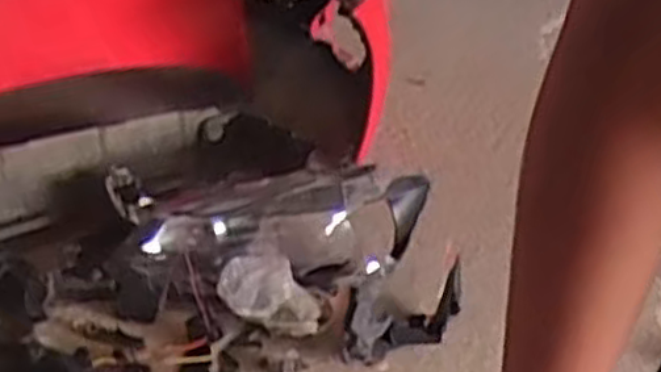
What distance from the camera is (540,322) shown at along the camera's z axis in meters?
0.468

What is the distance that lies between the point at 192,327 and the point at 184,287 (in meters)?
0.080

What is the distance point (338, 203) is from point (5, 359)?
1.778 feet

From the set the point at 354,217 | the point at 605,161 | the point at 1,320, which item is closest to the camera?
the point at 605,161

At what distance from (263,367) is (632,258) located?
3.020 ft

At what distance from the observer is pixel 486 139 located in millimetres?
2019

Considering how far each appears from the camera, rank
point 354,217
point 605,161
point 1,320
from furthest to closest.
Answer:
point 354,217 → point 1,320 → point 605,161

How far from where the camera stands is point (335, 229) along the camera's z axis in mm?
1496

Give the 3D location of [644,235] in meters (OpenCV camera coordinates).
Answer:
(0.149, 0.024, 0.450)

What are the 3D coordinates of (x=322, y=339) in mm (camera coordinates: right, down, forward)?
(-11, 220, 1339)

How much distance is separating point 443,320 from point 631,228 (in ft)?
3.248

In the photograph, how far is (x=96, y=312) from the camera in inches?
53.58

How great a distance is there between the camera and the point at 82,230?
56.58 inches

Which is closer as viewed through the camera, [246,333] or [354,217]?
[246,333]

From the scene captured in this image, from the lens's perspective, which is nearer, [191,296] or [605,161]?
[605,161]

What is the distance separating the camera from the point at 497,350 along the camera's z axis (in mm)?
1420

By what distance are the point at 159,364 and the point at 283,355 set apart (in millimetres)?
175

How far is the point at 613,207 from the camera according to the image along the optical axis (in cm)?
44.2

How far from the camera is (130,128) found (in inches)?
60.50

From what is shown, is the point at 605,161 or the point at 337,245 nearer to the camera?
the point at 605,161

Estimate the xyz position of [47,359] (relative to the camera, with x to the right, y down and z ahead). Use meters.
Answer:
(-0.368, 0.226, 1.216)

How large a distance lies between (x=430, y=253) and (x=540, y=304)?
43.96 inches

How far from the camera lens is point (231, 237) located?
4.653 ft
